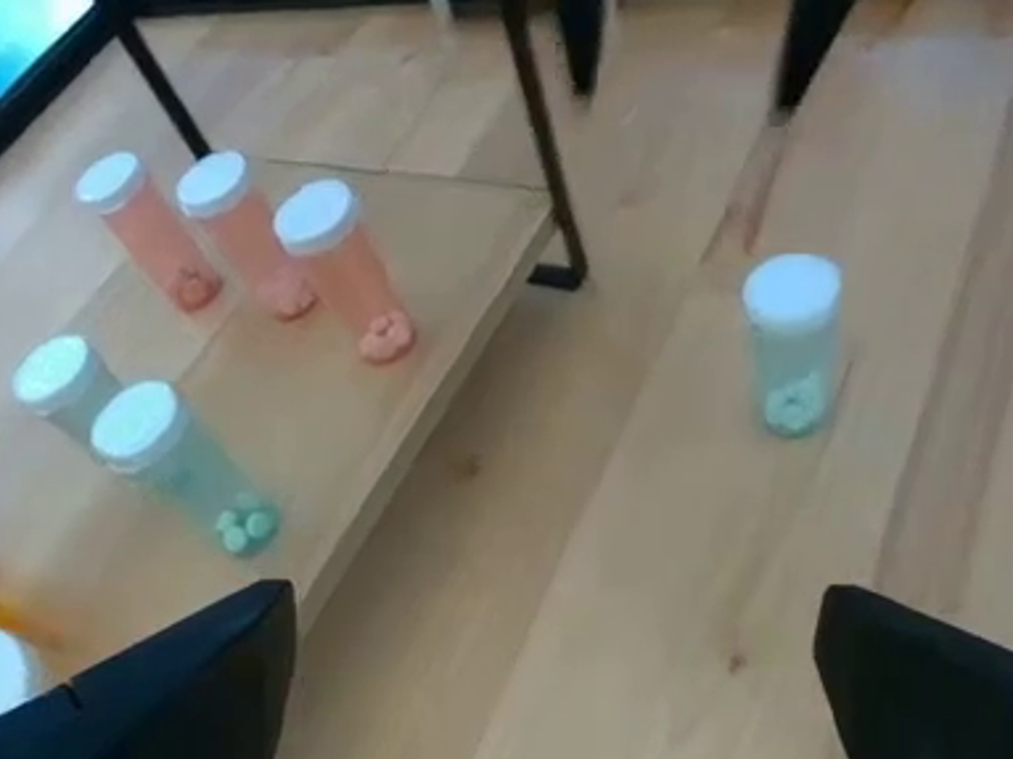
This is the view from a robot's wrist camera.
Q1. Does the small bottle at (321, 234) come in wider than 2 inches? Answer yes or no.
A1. no

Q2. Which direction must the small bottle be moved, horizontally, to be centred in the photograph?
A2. right

